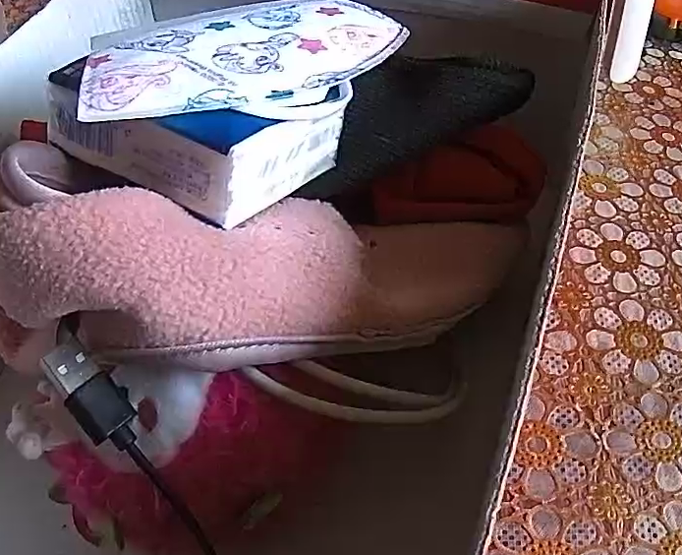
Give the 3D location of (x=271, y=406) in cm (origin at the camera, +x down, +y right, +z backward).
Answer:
(3.2, -1.8, -18.3)

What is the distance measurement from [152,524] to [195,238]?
0.242 feet

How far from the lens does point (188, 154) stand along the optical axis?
0.179m

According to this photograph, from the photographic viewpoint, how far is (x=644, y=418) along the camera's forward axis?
0.826 ft

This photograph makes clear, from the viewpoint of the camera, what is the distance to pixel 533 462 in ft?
0.801

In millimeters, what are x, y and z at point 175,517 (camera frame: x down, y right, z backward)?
(59, -44, -178)

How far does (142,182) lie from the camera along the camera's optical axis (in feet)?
0.629

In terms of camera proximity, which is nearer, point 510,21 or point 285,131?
point 285,131

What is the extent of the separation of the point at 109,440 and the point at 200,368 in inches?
1.38

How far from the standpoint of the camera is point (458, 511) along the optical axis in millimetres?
223

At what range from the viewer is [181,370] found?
0.591 feet

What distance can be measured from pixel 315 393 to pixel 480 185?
0.095 meters

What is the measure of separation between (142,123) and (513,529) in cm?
17.0

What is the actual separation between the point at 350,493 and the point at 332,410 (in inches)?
2.24

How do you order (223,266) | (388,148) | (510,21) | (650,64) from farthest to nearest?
(650,64), (510,21), (388,148), (223,266)

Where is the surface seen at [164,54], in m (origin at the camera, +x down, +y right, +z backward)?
(-0.062, -0.049, -0.192)

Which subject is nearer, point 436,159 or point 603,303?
point 436,159

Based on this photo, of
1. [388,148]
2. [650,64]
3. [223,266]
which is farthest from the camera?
[650,64]

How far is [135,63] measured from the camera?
18.6 centimetres

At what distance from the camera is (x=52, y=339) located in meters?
0.187

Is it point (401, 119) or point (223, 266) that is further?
point (401, 119)

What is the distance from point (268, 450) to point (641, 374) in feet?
0.515

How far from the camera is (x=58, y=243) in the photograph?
16.1cm
